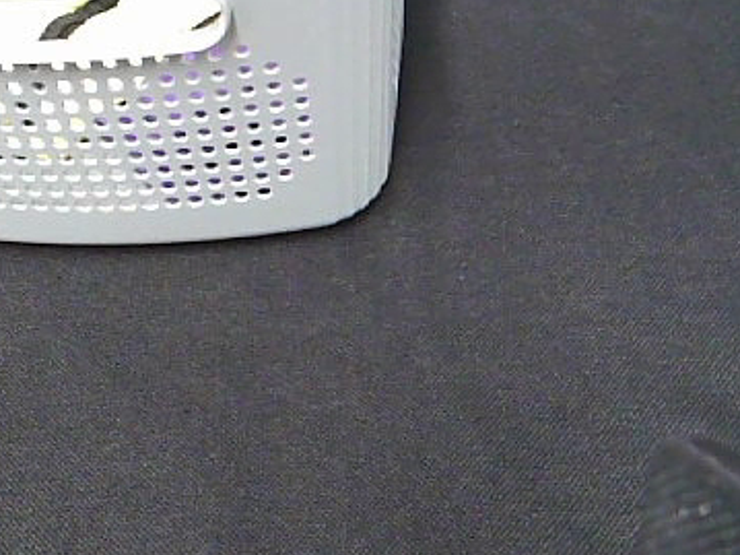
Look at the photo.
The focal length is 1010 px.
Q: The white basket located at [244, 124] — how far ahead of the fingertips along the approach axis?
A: Close to 28.4 centimetres.
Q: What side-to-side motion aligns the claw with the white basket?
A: 0.8 centimetres to the right to line up with the white basket.
